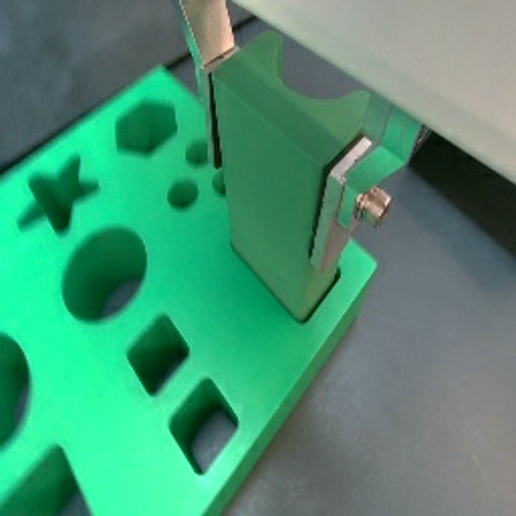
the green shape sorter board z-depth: 19.6 cm
